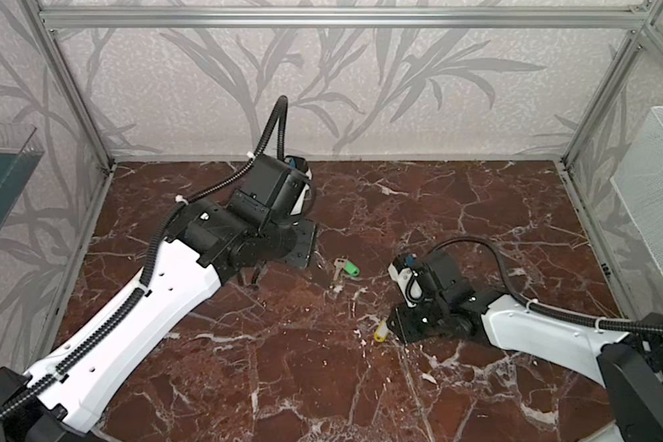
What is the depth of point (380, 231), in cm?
110.8
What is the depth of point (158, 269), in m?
0.473
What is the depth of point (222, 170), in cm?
121.8
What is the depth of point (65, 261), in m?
1.100
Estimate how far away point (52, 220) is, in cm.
105.8
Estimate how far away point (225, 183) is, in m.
0.562
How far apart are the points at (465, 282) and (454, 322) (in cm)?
7.9
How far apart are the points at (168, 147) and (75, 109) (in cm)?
23.3
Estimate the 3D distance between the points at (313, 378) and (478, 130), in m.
0.736
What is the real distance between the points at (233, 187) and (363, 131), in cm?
71.2
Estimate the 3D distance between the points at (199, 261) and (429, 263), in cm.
38.1
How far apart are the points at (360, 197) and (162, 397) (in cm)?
60.0
